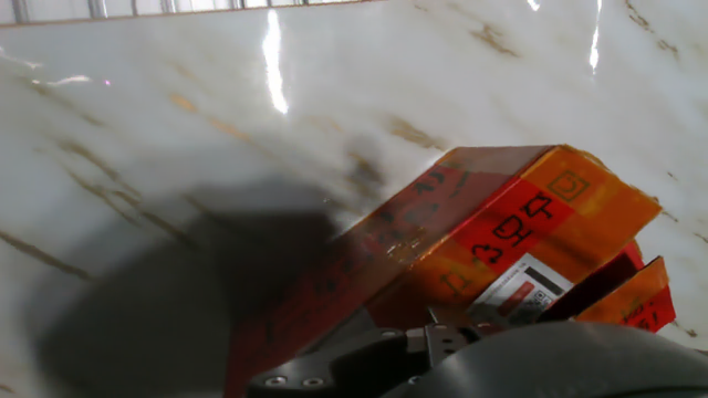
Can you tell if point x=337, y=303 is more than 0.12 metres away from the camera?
Yes
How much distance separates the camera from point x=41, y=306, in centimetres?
34.2 centimetres
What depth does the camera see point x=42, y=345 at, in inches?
13.6 inches
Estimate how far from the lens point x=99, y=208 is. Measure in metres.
0.343 metres
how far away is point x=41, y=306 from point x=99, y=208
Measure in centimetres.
7.8 centimetres
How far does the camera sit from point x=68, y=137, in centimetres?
33.4 centimetres
